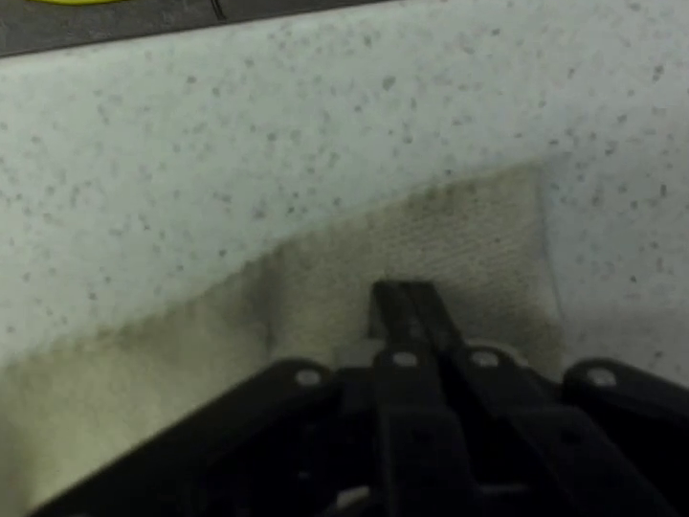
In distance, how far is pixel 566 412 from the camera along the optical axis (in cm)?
10.8

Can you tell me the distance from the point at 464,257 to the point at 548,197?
0.026 metres

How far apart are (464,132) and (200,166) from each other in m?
0.063

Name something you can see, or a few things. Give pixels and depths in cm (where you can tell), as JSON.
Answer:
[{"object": "cloth", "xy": [468, 226], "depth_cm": 17.3}, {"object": "yellow cable", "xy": [76, 0]}]

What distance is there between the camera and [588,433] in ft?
0.339

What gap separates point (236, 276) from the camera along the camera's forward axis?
0.549 feet

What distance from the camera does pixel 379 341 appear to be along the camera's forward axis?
15.2cm

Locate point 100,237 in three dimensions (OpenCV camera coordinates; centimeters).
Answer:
(-5.7, -0.5, 15.9)

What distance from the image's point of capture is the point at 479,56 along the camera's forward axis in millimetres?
167

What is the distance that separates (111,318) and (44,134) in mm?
45

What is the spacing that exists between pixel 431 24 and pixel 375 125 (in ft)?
0.086

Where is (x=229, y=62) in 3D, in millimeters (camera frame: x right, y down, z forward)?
(-26, -44, 156)

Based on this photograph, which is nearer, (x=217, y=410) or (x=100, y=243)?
(x=217, y=410)

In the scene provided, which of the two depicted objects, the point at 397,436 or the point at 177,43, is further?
the point at 177,43

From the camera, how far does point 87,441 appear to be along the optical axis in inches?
6.52

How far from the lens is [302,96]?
0.161 m

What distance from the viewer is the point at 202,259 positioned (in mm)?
165

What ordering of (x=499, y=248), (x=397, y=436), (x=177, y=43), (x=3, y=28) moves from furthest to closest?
(x=3, y=28) > (x=499, y=248) > (x=177, y=43) > (x=397, y=436)
